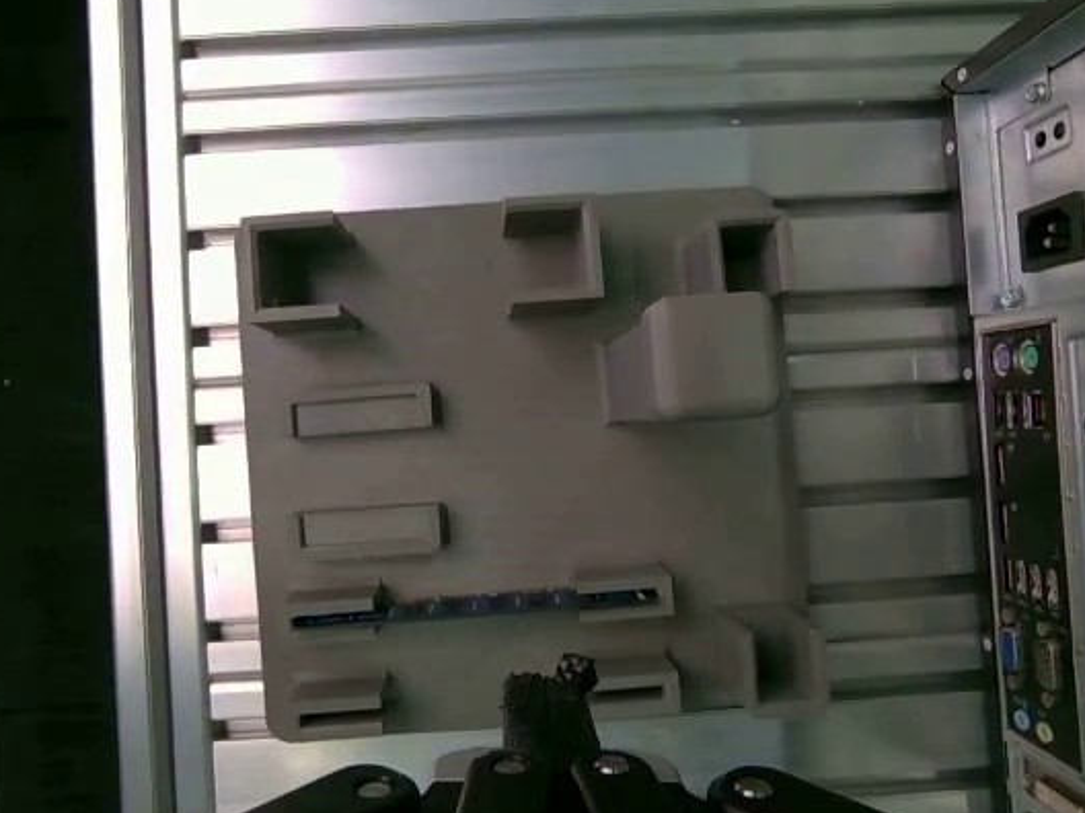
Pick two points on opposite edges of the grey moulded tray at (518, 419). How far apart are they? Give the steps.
True size ~ 21.5 cm
Edge pixels: (252, 481), (789, 446)
Size in the image = sqrt((789 - 252)**2 + (481 - 446)**2) = 538 px
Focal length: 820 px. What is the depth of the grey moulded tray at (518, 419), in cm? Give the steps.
Distance from the camera = focal length * true size / size in the image = 820 * 21.5 / 538 = 32.8 cm
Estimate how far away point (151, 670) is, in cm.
32.5
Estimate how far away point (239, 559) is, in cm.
32.6
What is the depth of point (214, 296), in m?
0.331
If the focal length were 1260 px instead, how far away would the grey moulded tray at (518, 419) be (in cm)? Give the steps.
Distance from the camera = focal length * true size / size in the image = 1260 * 21.5 / 538 = 50.4 cm
